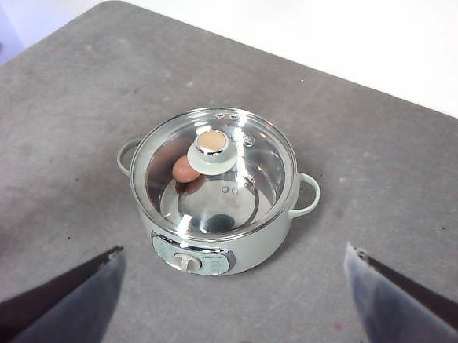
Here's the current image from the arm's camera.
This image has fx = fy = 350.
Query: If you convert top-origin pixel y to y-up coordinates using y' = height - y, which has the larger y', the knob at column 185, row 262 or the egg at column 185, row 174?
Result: The egg.
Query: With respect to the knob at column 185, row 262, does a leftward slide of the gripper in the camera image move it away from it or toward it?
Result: Toward it.
